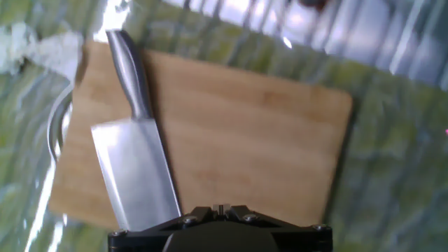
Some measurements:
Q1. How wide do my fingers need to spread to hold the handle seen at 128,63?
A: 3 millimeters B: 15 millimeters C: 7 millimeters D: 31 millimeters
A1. D

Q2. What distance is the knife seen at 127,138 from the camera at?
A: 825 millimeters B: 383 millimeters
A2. B

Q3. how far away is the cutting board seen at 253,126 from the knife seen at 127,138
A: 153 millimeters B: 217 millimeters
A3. A

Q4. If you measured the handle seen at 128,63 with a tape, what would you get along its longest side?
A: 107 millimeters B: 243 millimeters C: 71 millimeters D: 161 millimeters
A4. A

